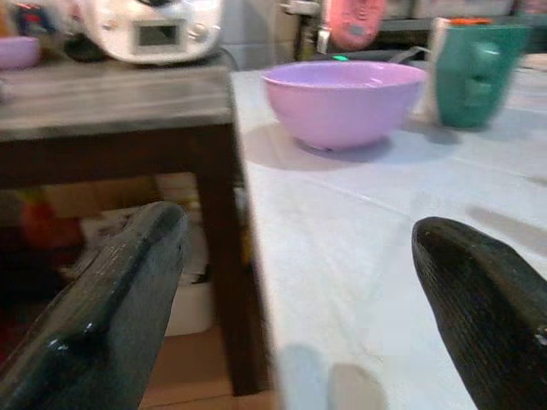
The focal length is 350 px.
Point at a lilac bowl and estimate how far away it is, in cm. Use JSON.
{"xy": [344, 102], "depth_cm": 25.7}
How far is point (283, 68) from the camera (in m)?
0.35
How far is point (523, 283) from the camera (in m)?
0.06
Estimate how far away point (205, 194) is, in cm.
53.2
